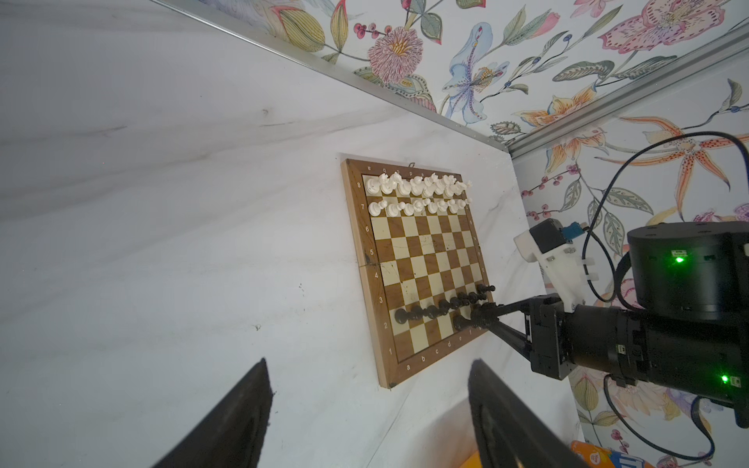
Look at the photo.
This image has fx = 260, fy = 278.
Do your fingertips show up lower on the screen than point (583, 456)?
No.
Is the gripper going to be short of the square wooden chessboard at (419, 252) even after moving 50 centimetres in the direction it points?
No.
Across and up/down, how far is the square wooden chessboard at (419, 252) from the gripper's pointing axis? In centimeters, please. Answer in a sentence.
Move 6.8 centimetres right and 9.5 centimetres down.
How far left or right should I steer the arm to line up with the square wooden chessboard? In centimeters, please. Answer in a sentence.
My estimate is 6.8 centimetres right.
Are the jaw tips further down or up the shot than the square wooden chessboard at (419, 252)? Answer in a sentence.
The jaw tips are further down in the shot.
